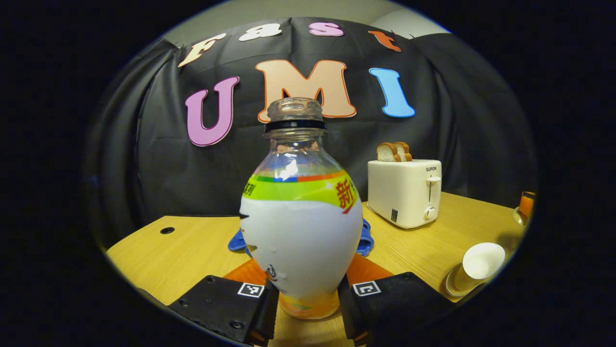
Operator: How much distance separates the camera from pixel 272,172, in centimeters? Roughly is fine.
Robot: About 7 cm.
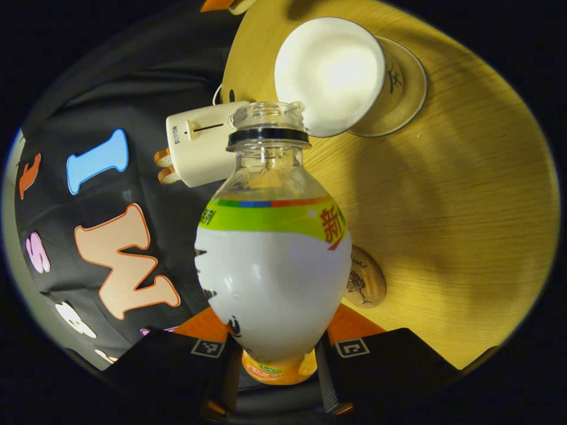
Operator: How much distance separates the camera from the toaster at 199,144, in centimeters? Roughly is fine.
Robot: About 29 cm.
